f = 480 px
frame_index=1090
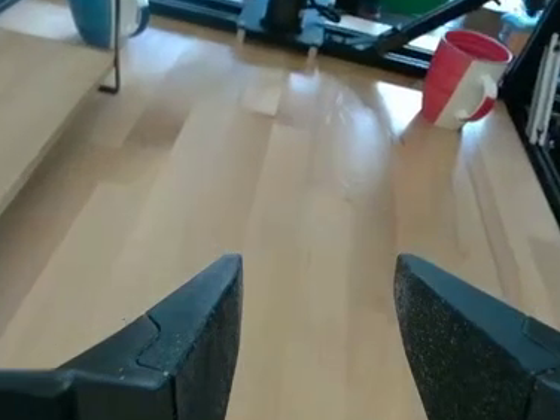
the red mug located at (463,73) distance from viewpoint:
56.4 cm.
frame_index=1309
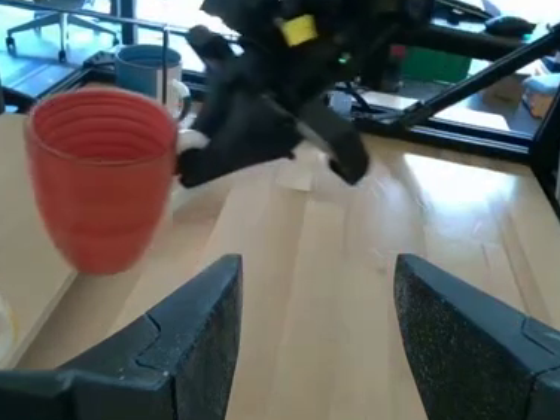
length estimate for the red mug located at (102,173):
12.4 cm.
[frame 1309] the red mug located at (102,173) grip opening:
7.8 cm.
